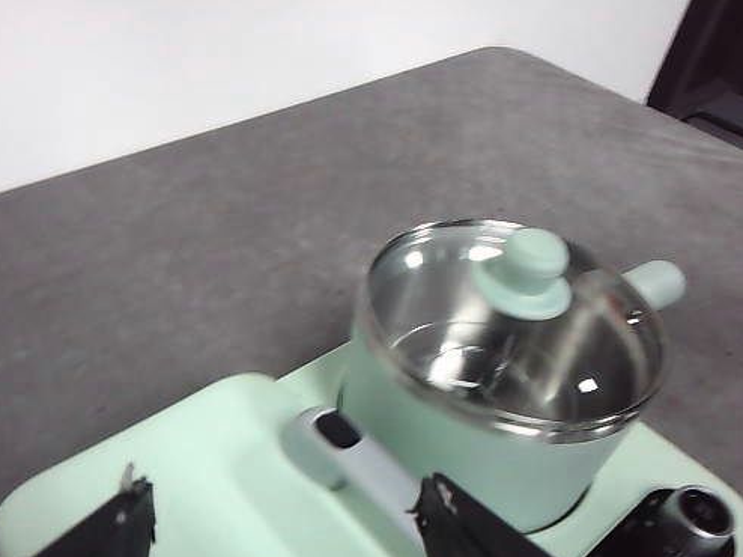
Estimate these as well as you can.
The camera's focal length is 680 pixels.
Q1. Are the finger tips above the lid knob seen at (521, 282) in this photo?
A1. No

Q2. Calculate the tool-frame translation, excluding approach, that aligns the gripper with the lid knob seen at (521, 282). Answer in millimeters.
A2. Right by 112 millimeters, down by 22 millimeters

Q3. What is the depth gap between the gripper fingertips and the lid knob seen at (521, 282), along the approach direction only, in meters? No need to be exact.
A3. Around 0.22 meters

